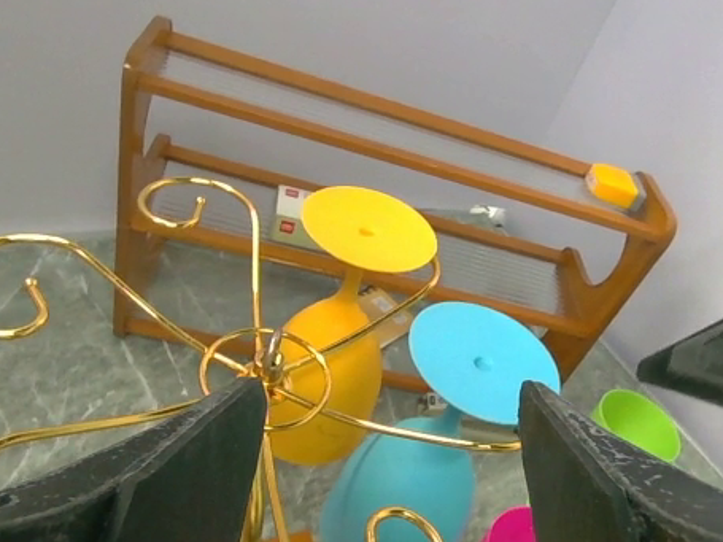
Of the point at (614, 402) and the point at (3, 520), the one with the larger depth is the point at (614, 402).
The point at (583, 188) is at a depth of 59.9 centimeters.
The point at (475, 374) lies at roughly 27.7 centimeters from the camera.
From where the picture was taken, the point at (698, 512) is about 6.8 centimeters away.
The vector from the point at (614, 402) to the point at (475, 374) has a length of 37.1 centimeters.
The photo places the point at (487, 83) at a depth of 91.7 centimeters.
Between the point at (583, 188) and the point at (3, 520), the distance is 59.9 centimeters.
